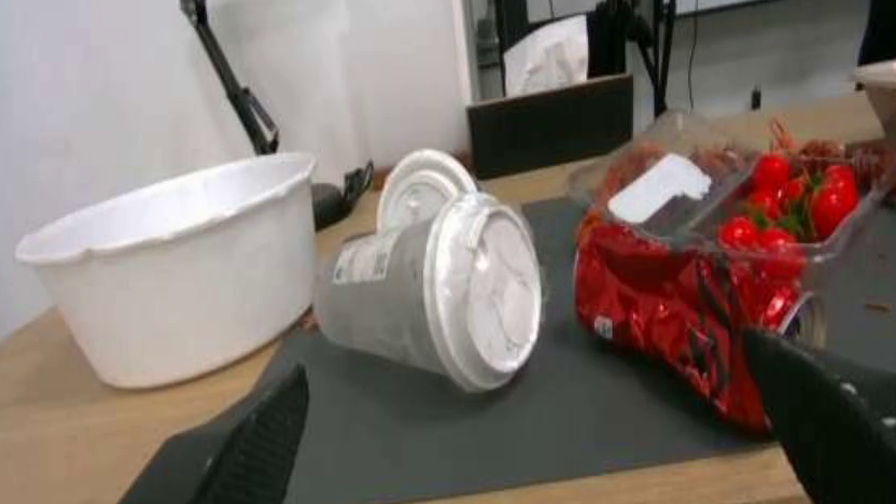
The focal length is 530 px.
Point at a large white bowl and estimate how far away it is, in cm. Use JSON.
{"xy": [171, 278], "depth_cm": 35.5}
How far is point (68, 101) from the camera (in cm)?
80.1
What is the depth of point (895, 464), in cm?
7.3
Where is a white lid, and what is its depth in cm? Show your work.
Location: (430, 179)
Endpoints: (377, 213), (458, 163)
Span in pixels = sqrt((458 - 377)**2 + (213 - 163)**2) = 95 px
Physical span ~ 7.2 cm
Depth = focal length * physical span / span in pixels = 530 * 7.2 / 95 = 40.2 cm
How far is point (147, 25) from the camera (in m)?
0.768
